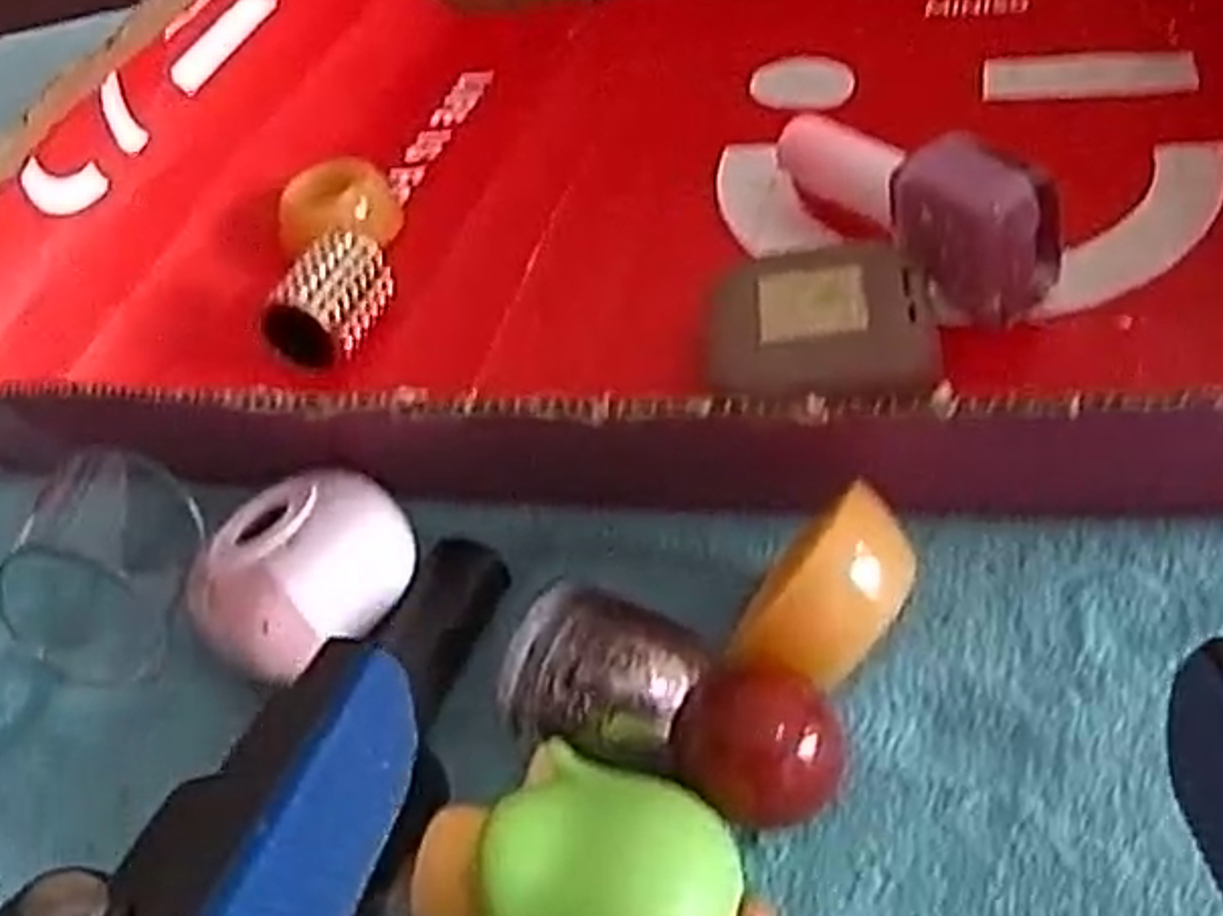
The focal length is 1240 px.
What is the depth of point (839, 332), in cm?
25.2
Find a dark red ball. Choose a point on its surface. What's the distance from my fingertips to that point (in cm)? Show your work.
Where the fingertips would meet: at (792, 672), depth ≈ 12.9 cm
Dark red ball: at (761, 739), depth ≈ 18.2 cm
Ahead = object depth − fingertip depth = 18.2 − 12.9 = 5.3 cm
Right of the fingertips ≈ -0.4 cm
Down from the fingertips ≈ 2.6 cm
Total distance = √(ahead² + right² + down²) = √(5.3² + (-0.4)² + 2.6²) = 5.9 cm
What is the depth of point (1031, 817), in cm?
18.4
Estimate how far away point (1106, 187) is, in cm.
31.8
